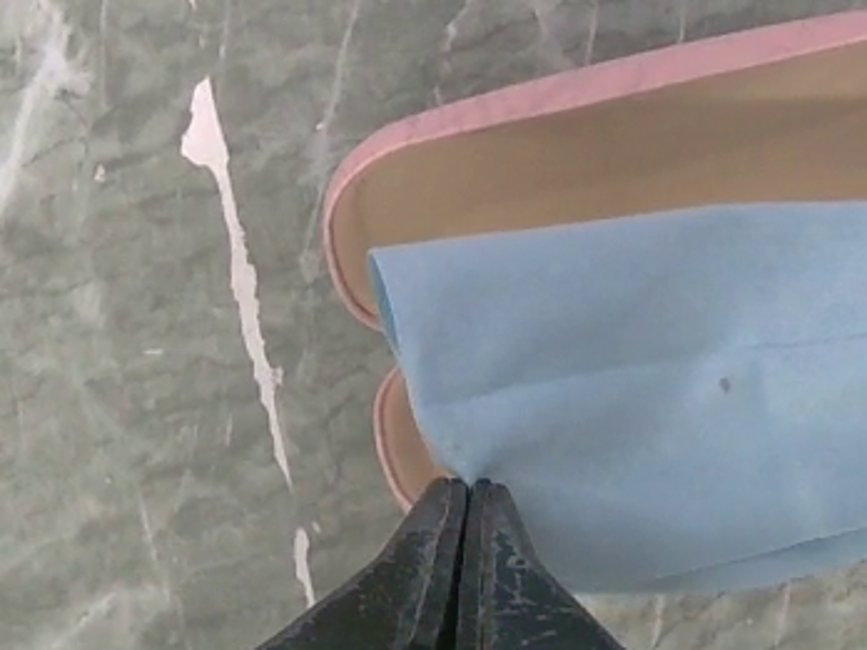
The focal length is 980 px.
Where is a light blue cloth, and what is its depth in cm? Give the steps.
Pixel: (728, 397)
Opposite edges: (729, 208), (774, 581)
Span in pixels = √((774 - 729)² + (581 - 208)²) = 376 px
Physical span ≈ 6.3 cm
Distance from the camera = focal length · physical span / span in pixels = 980 · 6.3 / 376 = 16.4 cm
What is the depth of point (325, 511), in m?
0.25
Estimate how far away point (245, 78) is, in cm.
23.9
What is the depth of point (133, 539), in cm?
24.1
